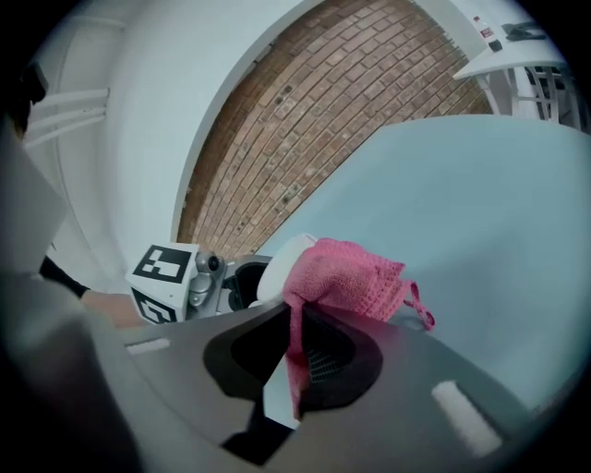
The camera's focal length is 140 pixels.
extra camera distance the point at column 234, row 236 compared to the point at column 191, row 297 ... 34.5 inches.
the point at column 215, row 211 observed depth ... 34.7 inches.
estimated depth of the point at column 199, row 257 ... 5.3 inches.
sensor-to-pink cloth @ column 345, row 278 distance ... 2.9 inches.
